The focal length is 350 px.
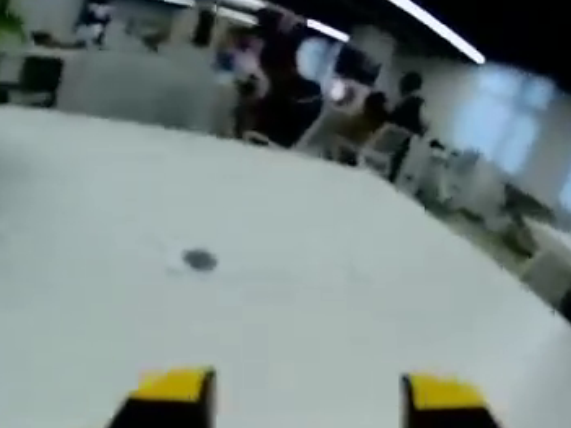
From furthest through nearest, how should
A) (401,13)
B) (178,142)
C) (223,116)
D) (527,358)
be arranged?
1. (401,13)
2. (223,116)
3. (178,142)
4. (527,358)

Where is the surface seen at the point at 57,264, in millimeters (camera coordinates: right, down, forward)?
(-217, 47, 270)

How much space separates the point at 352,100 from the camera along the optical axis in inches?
133.89

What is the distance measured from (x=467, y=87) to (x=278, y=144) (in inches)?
147.13

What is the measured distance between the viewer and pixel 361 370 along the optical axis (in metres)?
0.28

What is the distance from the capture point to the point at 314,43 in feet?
16.87

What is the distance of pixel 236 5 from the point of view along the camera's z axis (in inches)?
176.71

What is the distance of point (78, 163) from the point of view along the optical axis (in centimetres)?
46.9

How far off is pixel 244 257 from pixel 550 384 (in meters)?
0.44

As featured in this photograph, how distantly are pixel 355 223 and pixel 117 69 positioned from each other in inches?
29.73

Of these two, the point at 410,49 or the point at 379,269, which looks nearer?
the point at 379,269

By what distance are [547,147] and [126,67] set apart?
4.33 m

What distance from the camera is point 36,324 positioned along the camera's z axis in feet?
0.67

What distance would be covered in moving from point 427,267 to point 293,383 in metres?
0.38

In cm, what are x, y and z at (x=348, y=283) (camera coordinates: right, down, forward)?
(7.9, 8.8, 41.9)

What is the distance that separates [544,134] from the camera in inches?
126.92

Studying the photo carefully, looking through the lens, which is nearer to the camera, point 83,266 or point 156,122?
point 83,266

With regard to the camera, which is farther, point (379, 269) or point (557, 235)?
point (557, 235)

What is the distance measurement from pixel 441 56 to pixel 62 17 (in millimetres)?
5521

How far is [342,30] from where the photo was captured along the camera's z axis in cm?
518.9

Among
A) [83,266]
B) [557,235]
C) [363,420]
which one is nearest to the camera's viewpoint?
[363,420]

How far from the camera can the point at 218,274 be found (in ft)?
1.16

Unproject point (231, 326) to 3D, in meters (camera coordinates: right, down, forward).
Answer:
(-0.048, 0.099, 0.289)
